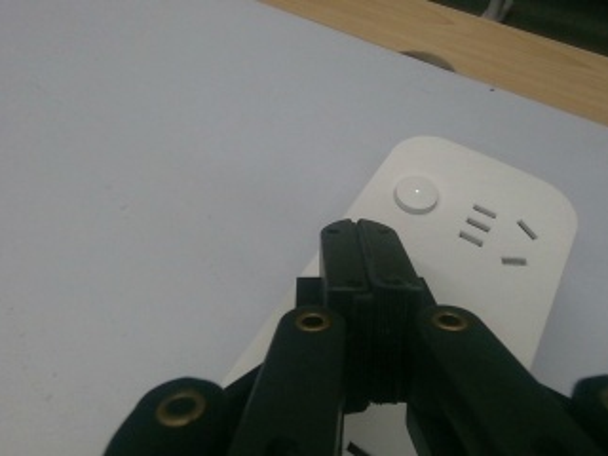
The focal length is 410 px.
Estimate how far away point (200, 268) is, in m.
0.157
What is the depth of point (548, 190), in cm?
14.1
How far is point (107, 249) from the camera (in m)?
0.162
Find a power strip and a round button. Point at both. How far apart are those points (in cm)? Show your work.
Power strip: at (515, 247), depth ~ 13.0 cm
Round button: at (418, 194), depth ~ 13.9 cm
Offset across the image ~ 3.3 cm
Depth offset = 13.9 - 13.0 = 0.9 cm
Total distance = sqrt(offset across the image**2 + depth offset**2) = sqrt(3.3**2 + 0.9**2) = 3.4 cm
